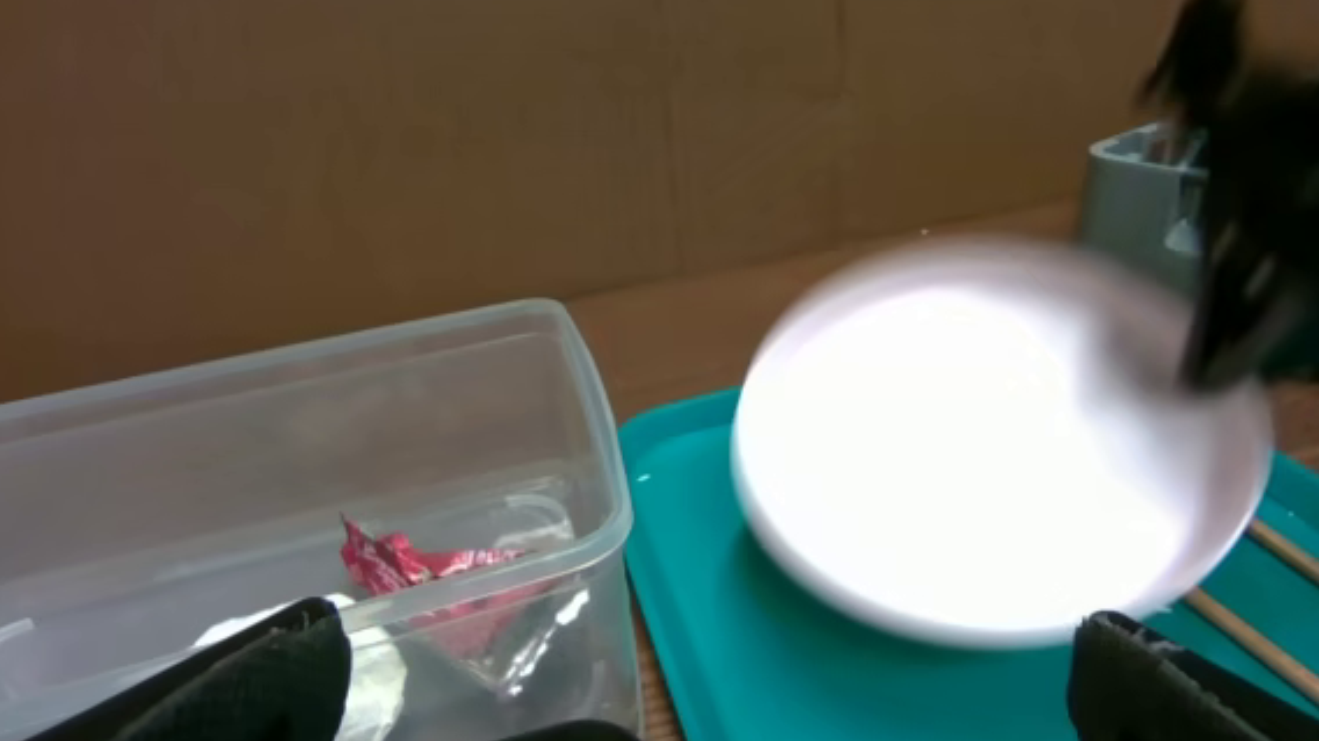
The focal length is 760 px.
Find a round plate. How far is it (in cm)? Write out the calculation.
Location: (997, 488)
Edges: (734, 443), (1271, 443)
Span in pixels = 1271 - 734 = 537 px
Real span ≈ 19.0 cm
Distance from the camera = focal length * real span / span in pixels = 760 * 19.0 / 537 = 26.9 cm
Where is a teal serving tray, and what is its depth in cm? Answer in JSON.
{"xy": [820, 704], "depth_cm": 27.7}
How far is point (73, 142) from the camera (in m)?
0.467
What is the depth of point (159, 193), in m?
0.493
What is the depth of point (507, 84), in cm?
52.8
